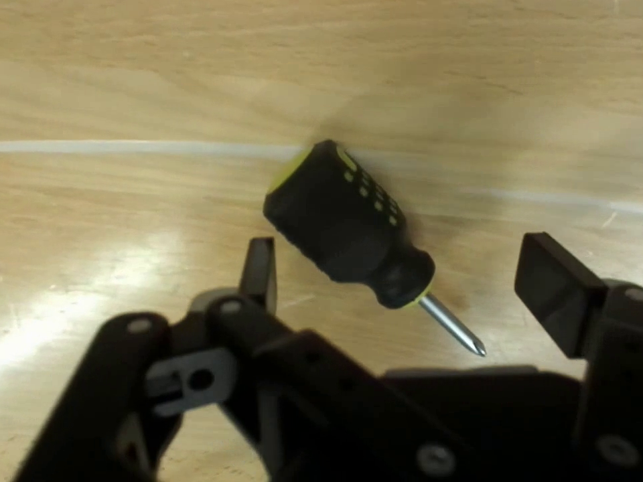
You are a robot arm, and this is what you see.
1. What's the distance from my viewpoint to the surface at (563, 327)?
136 mm.
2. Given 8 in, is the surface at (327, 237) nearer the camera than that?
Yes.
